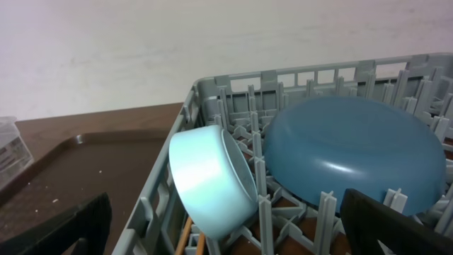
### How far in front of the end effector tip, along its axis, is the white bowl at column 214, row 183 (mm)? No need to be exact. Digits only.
81

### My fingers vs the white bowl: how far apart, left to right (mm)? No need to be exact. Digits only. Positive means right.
-8

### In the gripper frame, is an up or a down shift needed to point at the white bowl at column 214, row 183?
down

